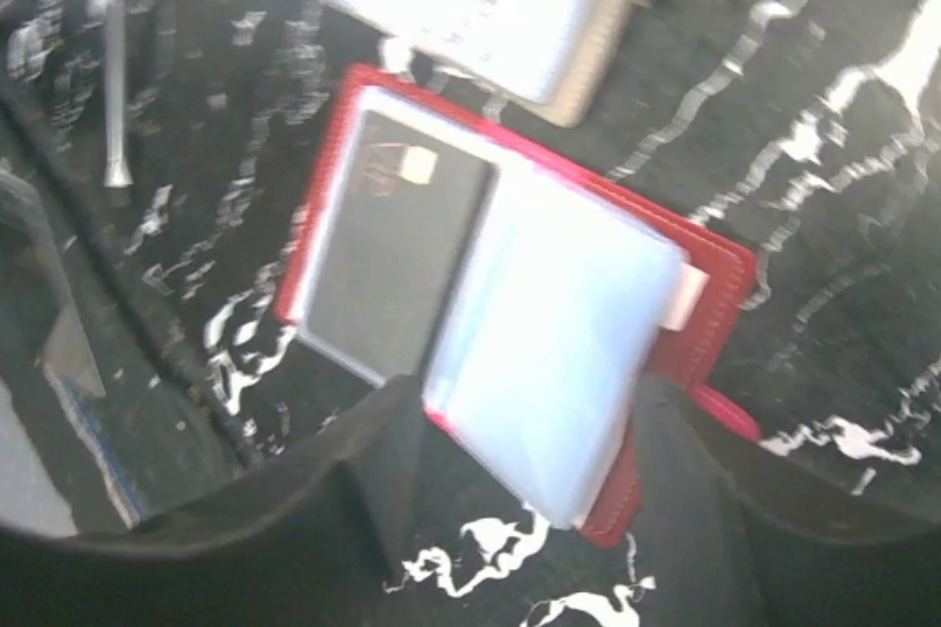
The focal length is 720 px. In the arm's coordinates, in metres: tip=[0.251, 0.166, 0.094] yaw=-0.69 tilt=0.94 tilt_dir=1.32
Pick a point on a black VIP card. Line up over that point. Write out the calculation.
Black VIP card: pixel (405, 208)
Going straight down, the gripper lands at: (604, 350)
Error right in the image: about -0.075 m
Error up in the image: about 0.042 m
Image right, in the arm's axes = (cos(yaw), sin(yaw)) = (cos(-0.69), sin(-0.69)) = (0.771, -0.637)
Image up, in the arm's axes = (-sin(yaw), cos(yaw)) = (0.637, 0.771)
Move = error right * image right + error up * image up = -0.075 * (0.771, -0.637) + 0.042 * (0.637, 0.771) = (-0.031, 0.080) m
New position = tip + move = (0.251, 0.166) + (-0.031, 0.080) = (0.220, 0.246) m
Length of the move = sqrt((-0.031)^2 + 0.080^2) = 0.086 m
Lined up before the move (within 0.02 m)? 0.086 >= 0.02, so no
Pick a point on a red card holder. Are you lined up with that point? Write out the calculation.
Red card holder: pixel (686, 348)
Going straight down, the gripper lands at: (604, 350)
Error right in the image: about 0.019 m
Error up in the image: about 0.000 m
Image right, in the arm's axes = (cos(yaw), sin(yaw)) = (cos(-0.69), sin(-0.69)) = (0.771, -0.637)
Image up, in the arm's axes = (-sin(yaw), cos(yaw)) = (0.637, 0.771)
Move = error right * image right + error up * image up = 0.019 * (0.771, -0.637) + 0.000 * (0.637, 0.771) = (0.015, -0.012) m
New position = tip + move = (0.251, 0.166) + (0.015, -0.012) = (0.266, 0.154) m
Length of the move = sqrt(0.015^2 + (-0.012)^2) = 0.019 m
Lined up (within 0.02 m)? 0.019 < 0.02, so yes
